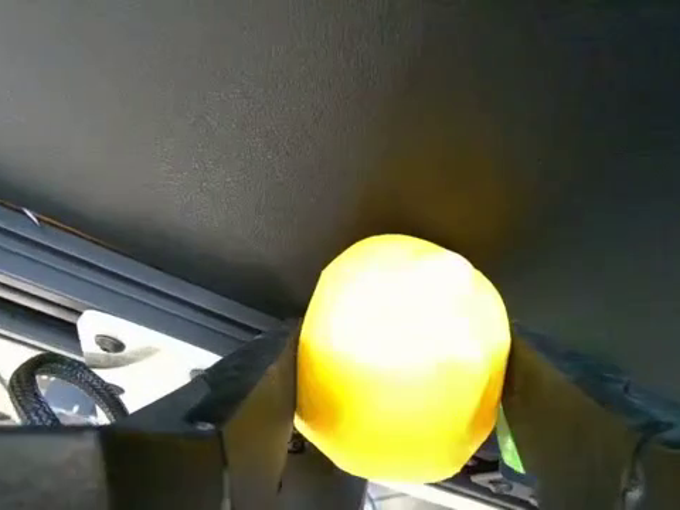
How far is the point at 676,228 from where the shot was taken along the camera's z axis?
0.308 feet

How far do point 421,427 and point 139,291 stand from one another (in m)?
0.107

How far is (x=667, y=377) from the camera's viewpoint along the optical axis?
0.457 ft

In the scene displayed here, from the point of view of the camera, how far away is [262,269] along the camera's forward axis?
0.463 feet

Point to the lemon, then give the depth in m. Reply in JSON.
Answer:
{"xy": [401, 356], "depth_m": 0.087}

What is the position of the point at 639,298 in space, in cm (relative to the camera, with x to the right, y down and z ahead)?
(7.7, 1.1, 11.4)

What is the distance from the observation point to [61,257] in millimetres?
149

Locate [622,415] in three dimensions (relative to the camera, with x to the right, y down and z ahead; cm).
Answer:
(3.8, 2.2, 5.9)

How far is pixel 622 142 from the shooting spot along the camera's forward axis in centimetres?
8.2

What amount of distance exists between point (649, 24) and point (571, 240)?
4.9 cm

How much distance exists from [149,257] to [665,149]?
14.1 cm

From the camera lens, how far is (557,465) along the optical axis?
0.074m

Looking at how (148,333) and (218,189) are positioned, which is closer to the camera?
(218,189)

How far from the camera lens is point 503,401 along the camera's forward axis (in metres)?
0.095

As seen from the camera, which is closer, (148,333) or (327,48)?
(327,48)

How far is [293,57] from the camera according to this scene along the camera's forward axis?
0.275 feet

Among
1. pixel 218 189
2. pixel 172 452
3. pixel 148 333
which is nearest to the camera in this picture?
pixel 172 452

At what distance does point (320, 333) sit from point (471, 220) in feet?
0.144
